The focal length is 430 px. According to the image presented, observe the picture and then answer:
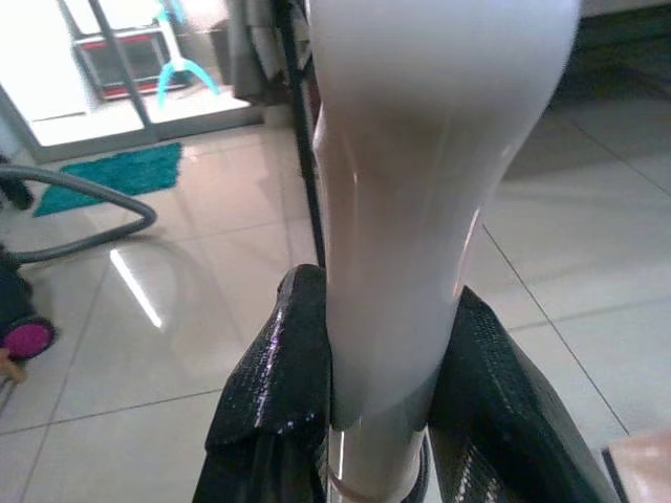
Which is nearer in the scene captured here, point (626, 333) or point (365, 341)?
point (365, 341)

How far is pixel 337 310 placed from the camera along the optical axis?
62 mm

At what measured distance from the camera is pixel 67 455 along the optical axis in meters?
0.809

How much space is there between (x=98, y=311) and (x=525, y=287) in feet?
3.328

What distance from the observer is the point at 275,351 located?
0.202 ft

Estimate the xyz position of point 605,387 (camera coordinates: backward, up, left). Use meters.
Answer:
(-0.774, -0.247, -0.484)

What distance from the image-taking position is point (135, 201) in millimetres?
1077

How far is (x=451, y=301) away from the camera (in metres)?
0.060

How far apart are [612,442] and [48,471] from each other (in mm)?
1003

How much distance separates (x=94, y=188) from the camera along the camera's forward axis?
98.5 cm

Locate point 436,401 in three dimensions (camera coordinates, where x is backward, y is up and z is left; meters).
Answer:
(-0.071, -0.025, -0.016)

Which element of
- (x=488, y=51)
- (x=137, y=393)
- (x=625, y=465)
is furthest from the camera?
(x=137, y=393)

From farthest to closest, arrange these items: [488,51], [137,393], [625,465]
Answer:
[137,393]
[625,465]
[488,51]

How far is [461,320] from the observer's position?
0.231 feet

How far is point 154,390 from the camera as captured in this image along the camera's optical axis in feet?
2.875

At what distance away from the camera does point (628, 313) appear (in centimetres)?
86.8

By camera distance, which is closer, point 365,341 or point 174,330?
point 365,341

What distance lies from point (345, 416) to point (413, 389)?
0.045 ft

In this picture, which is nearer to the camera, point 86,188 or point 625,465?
point 625,465

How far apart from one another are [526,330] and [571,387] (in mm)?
132

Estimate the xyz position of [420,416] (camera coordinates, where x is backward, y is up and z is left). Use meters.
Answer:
(-0.074, -0.029, -0.014)

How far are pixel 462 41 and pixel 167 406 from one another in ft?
3.071
